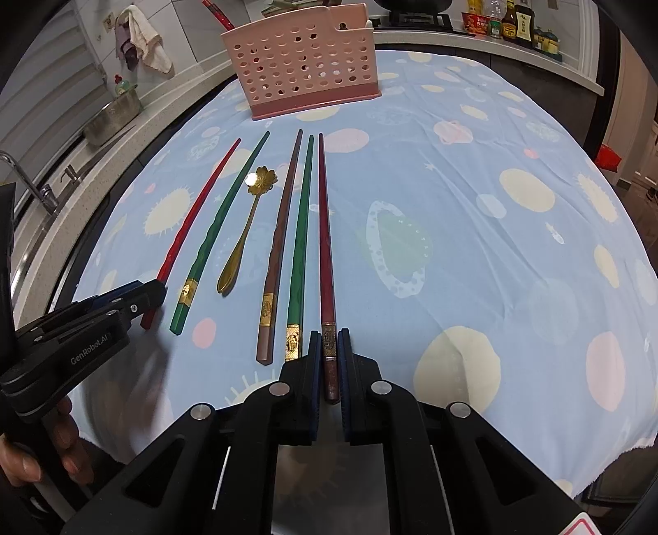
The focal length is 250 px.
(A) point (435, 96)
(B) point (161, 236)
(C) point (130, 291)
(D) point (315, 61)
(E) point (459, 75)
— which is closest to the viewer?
(C) point (130, 291)

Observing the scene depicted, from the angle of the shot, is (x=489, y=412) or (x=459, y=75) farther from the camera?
(x=459, y=75)

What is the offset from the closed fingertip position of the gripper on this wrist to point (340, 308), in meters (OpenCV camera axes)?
(0.004, -0.020, 0.005)

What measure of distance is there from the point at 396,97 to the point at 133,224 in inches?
14.22

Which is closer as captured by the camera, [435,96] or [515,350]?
[515,350]

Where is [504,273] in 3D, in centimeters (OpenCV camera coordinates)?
(10.1, -0.2, 12.4)

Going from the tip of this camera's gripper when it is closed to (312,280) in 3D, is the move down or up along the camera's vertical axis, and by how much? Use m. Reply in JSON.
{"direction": "up", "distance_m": 0.034}

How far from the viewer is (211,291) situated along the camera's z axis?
157 millimetres

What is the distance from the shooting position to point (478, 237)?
0.140 meters

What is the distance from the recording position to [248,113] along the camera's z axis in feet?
1.050

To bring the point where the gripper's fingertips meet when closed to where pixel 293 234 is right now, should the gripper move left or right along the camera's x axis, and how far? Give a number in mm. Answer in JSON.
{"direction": "left", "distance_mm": 26}

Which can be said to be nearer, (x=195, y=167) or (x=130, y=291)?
(x=130, y=291)

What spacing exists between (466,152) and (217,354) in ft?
0.819

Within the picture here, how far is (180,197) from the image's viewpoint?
0.228 meters

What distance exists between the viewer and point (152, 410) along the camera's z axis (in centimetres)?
11.8

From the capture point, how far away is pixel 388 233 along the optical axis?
154 millimetres

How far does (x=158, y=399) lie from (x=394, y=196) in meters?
0.211

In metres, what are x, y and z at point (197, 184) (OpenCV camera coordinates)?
(-0.142, -0.099, 0.233)

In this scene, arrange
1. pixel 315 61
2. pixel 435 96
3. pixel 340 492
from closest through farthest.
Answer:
pixel 340 492, pixel 315 61, pixel 435 96

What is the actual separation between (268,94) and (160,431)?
1.241 ft

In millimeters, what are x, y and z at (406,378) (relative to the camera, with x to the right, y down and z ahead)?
(35, 48, 109)

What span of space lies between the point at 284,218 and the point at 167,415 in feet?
0.510

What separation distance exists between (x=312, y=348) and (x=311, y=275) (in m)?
0.050

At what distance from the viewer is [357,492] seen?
3.29 inches

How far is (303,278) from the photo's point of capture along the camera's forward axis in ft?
0.484

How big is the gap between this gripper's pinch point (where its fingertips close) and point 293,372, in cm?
4.2

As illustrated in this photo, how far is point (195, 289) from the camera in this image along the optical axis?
16.0 centimetres
